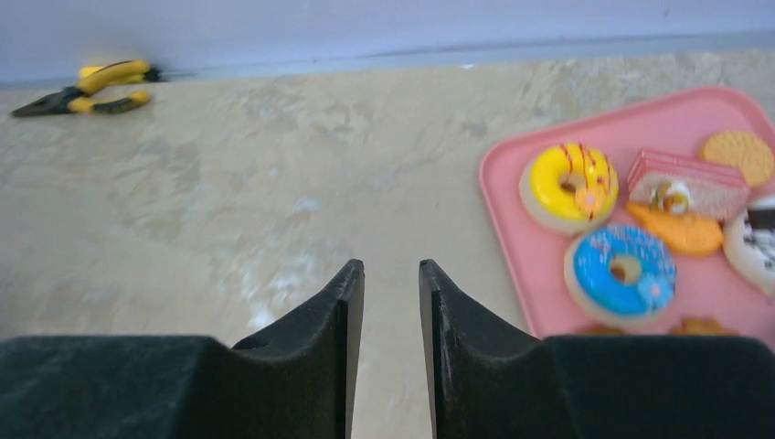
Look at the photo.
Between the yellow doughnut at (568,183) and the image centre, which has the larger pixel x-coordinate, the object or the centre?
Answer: the object
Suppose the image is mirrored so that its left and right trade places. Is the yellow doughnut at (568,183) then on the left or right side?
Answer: left
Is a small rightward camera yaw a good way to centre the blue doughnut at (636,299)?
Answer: yes
